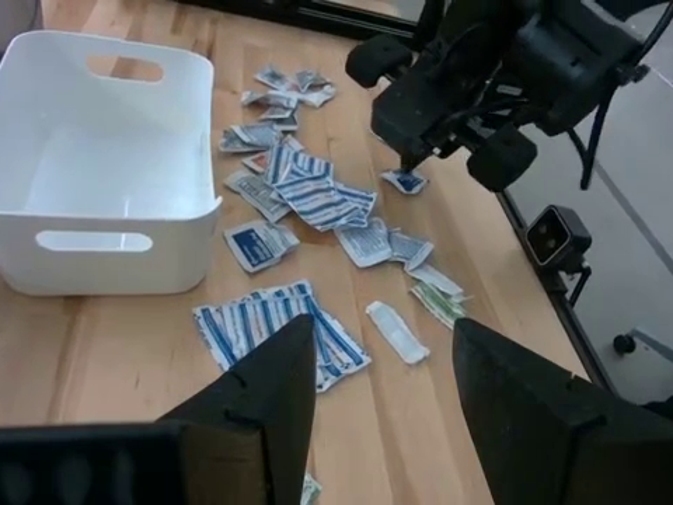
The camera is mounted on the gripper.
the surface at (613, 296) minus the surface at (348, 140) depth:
126.8 centimeters
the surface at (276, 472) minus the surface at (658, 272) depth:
-186.1 centimeters
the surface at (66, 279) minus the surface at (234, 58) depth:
-27.2 centimeters
